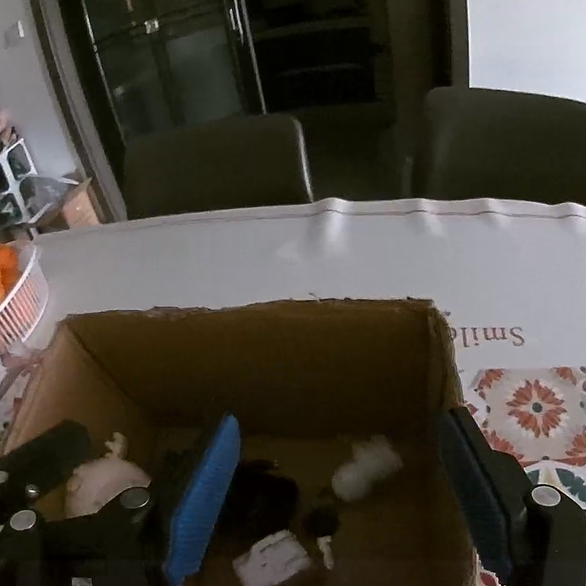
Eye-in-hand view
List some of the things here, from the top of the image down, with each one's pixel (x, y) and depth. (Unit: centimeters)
1. black chair: [253, 161], 61.3 cm
2. brown cardboard box: [77, 210], 148.7 cm
3. pink plush toy: [93, 483], 19.4 cm
4. black fuzzy object: [259, 503], 25.6 cm
5. black fuzzy object: [323, 520], 25.6 cm

